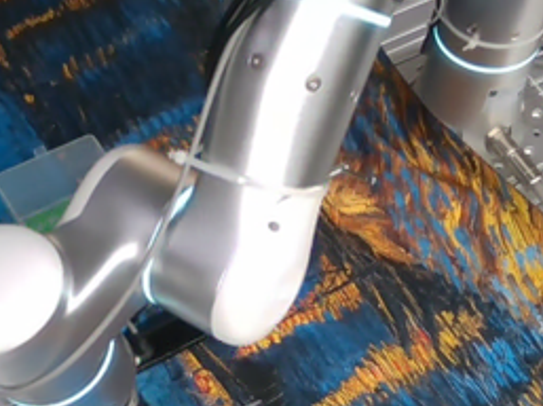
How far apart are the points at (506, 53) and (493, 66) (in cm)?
2.2
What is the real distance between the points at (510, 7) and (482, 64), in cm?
8.8
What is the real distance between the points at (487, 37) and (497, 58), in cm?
3.4
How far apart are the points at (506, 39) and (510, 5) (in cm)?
4.9
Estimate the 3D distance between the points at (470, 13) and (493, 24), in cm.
2.8
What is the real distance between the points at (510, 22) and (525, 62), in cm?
8.2
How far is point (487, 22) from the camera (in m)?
1.049
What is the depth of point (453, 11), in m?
1.074
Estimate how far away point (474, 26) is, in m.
1.062
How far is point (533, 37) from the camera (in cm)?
107.7
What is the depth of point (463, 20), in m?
1.066
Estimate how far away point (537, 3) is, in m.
1.026
